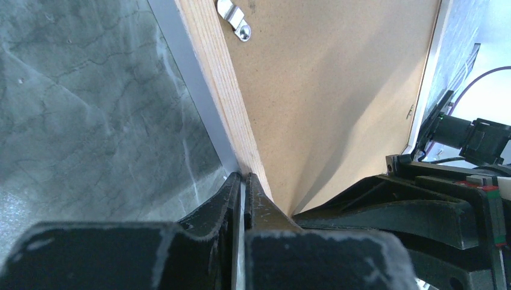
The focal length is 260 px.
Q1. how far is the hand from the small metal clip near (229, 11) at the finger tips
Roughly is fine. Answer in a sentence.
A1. The gap from the gripper tips to the small metal clip near (229, 11) is around 8 cm.

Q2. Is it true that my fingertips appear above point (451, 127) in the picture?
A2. No.

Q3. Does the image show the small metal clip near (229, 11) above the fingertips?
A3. Yes.

